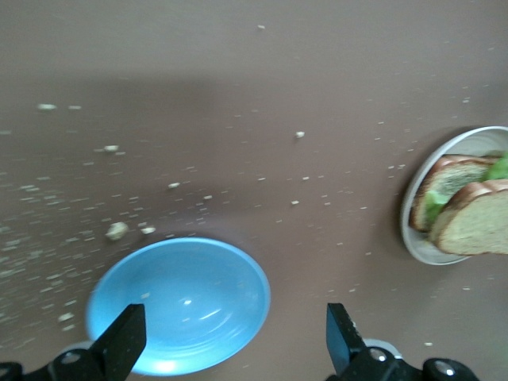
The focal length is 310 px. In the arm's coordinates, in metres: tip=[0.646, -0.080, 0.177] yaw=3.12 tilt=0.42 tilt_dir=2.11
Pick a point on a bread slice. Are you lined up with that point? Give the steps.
Bread slice: at (470, 226)
Going straight down, the gripper lands at: (206, 184)
Error right in the picture: about 0.301 m
Error up in the picture: about -0.069 m
Picture right, in the arm's axes = (cos(yaw), sin(yaw)) = (cos(3.12), sin(3.12)) = (-1.000, 0.022)
Picture up, in the arm's axes = (-sin(yaw), cos(yaw)) = (-0.022, -1.000)
Move = error right * picture right + error up * picture up = 0.301 * (-1.000, 0.022) + (-0.069) * (-0.022, -1.000) = (-0.299, 0.076) m
New position = tip + move = (0.646, -0.080) + (-0.299, 0.076) = (0.347, -0.004) m
Distance to move = sqrt((-0.299)^2 + 0.076^2) = 0.309 m
Lined up (within 0.02 m)? 0.309 >= 0.02, so no
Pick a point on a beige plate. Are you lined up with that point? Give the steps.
Beige plate: at (486, 140)
Going straight down, the gripper lands at: (206, 184)
Error right in the picture: about 0.353 m
Error up in the picture: about 0.017 m
Picture right, in the arm's axes = (cos(yaw), sin(yaw)) = (cos(3.12), sin(3.12)) = (-1.000, 0.022)
Picture up, in the arm's axes = (-sin(yaw), cos(yaw)) = (-0.022, -1.000)
Move = error right * picture right + error up * picture up = 0.353 * (-1.000, 0.022) + 0.017 * (-0.022, -1.000) = (-0.353, -0.009) m
New position = tip + move = (0.646, -0.080) + (-0.353, -0.009) = (0.293, -0.089) m
Distance to move = sqrt((-0.353)^2 + (-0.009)^2) = 0.353 m
Lined up (within 0.02 m)? 0.353 >= 0.02, so no
